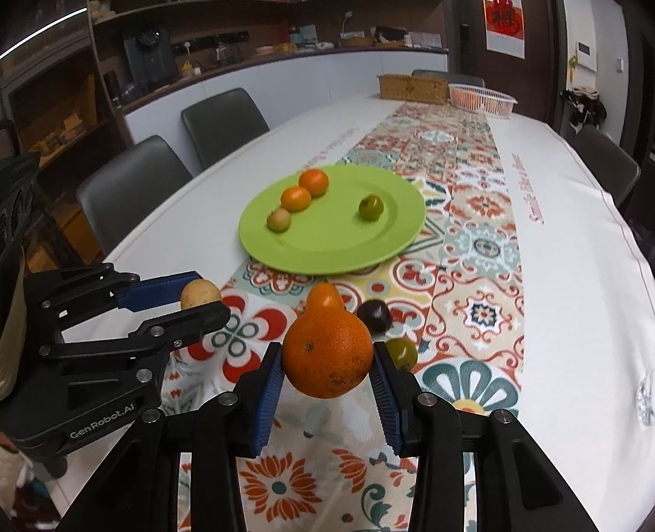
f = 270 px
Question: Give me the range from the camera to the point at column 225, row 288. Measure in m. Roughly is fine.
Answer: 0.27 m

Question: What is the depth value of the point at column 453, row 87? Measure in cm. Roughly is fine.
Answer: 73 cm

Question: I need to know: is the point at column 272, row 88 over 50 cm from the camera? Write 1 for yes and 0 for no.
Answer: 1

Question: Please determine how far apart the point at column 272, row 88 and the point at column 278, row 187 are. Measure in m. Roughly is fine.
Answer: 1.26 m

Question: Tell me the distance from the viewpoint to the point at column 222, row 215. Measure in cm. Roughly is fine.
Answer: 37 cm

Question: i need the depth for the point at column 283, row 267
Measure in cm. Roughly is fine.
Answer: 24 cm

